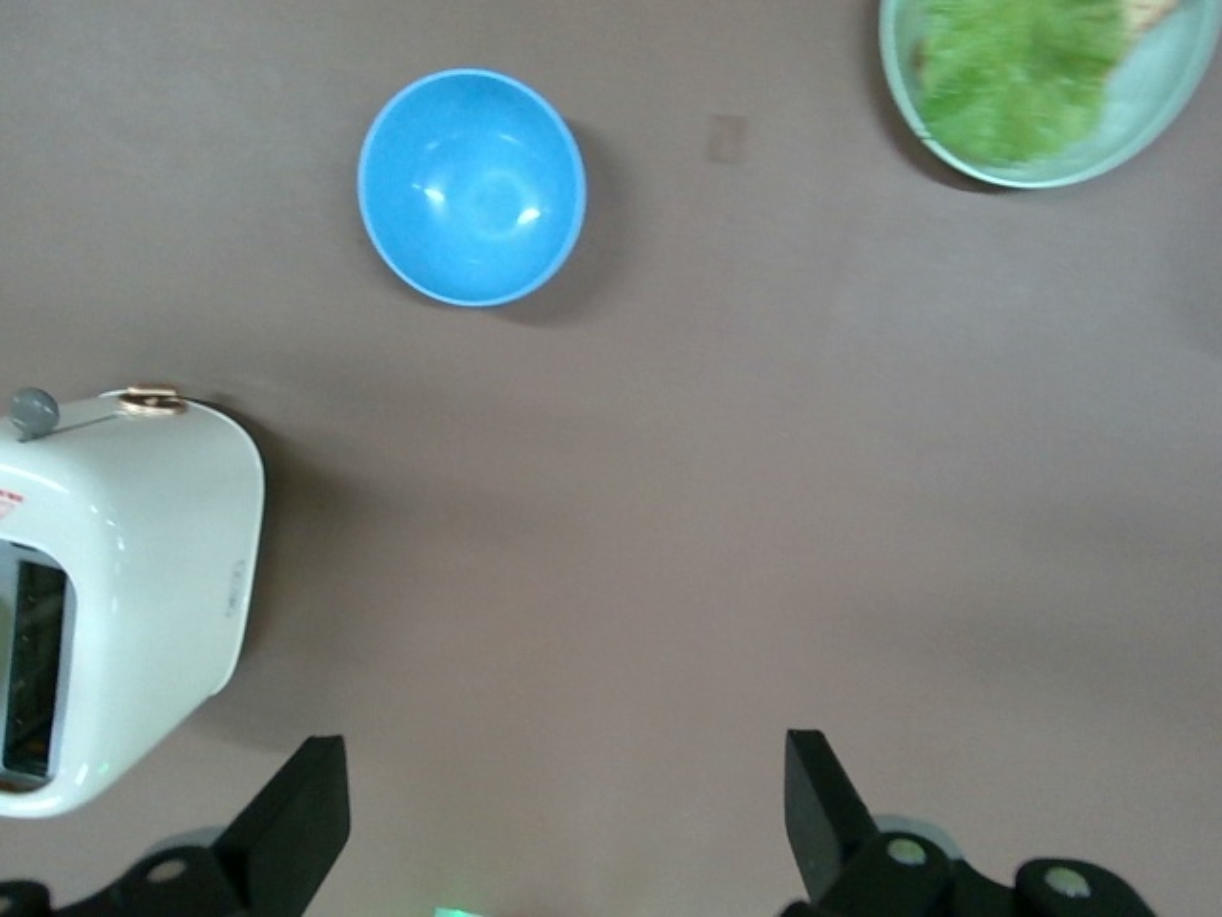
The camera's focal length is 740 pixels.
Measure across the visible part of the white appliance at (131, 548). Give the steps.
Physical span ≈ 23.4 cm
Edge pixels: (131, 390), (131, 765)
Span in pixels = 765 - 390 = 375 px
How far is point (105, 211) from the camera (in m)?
0.498
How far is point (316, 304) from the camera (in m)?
0.511
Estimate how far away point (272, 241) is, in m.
0.502
